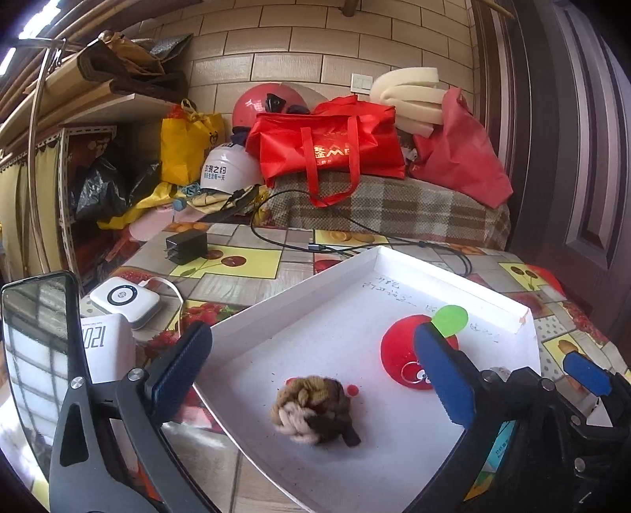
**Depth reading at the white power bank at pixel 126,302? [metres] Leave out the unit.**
0.210

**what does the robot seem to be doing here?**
picking up or placing a red toy in a white tray

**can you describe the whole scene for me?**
a gripper reaches over a white box lid holding a round red toy with a green top and a brown and beige knotted rope toy. around it on a colorful patterned table cover are a phone, white devices and a black cable. behind that there are red and yellow bags, helmets and a tiled wall, with a dark door on the right.

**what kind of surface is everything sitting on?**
a table with a colorful patterned cover

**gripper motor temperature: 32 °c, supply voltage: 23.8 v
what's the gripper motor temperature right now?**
32 °c

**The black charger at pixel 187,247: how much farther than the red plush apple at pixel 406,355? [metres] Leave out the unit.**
0.179

